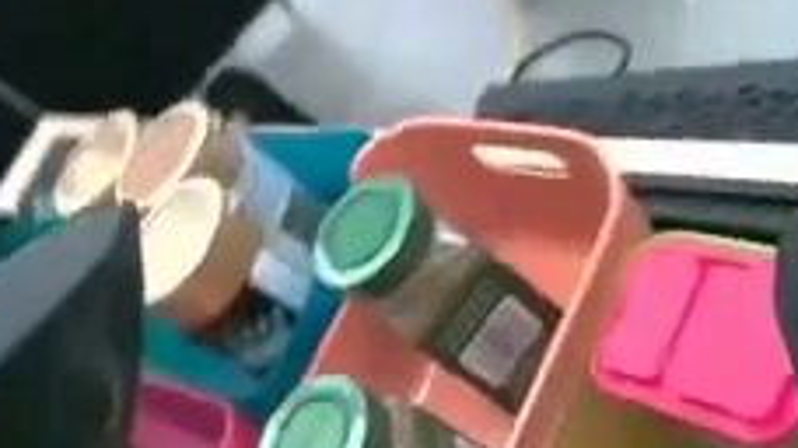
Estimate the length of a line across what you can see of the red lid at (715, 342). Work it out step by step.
Real size ≈ 4.9 cm
Edge pixels: (685, 422), (750, 252)
Size in the image = √((750 - 685)² + (422 - 252)²) = 182 px
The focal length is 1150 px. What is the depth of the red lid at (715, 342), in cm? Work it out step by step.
Distance = focal length · real size / size in the image = 1150 · 4.9 / 182 = 31.0 cm
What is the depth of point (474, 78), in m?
2.086
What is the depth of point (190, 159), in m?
0.495
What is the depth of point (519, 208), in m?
0.455
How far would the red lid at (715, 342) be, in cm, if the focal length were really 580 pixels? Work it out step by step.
Distance = focal length · real size / size in the image = 580 · 4.9 / 182 = 15.6 cm
